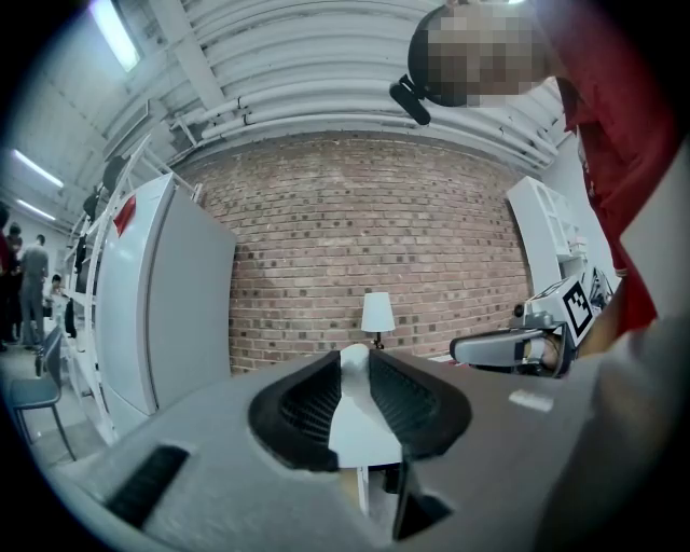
What's the distance to the spot at pixel [303, 233] from the camera position? [inches] Use a full sentence.
=> From the viewpoint of this photo, the spot at pixel [303, 233] is 38.1 inches away.
Which one's nearer, the spot at pixel [354, 319] or the spot at pixel [354, 188]? Use a full sentence.
=> Comparing how far the spot at pixel [354, 319] and the spot at pixel [354, 188] are from the camera, the nearer is the spot at pixel [354, 319].
Need depth of the spot at pixel [428, 275] from the camera. [inches] Use a full sentence.
=> The depth of the spot at pixel [428, 275] is 36.2 inches.
From the camera, how far is the spot at pixel [226, 162]? [inches] Use a full sentence.
=> The range from the camera to the spot at pixel [226, 162] is 43.9 inches.
How much distance lies between the spot at pixel [354, 188] and the spot at pixel [354, 319], point to point? [inches] Use a full sentence.
=> Going straight from the spot at pixel [354, 188] to the spot at pixel [354, 319] covers 33.6 inches.
How distant is the spot at pixel [226, 162] from the spot at pixel [303, 233]? [inches] Use a full sentence.
=> distance from the spot at pixel [303, 233] to the spot at pixel [226, 162] is roughly 45.7 inches
What's the camera depth reading for the spot at pixel [289, 148]? [inches] Use a full sentence.
=> The spot at pixel [289, 148] lies at roughly 44.1 inches from the camera.
Find the depth of the spot at pixel [318, 175]. [inches] Use a full sentence.
=> The depth of the spot at pixel [318, 175] is 41.5 inches.
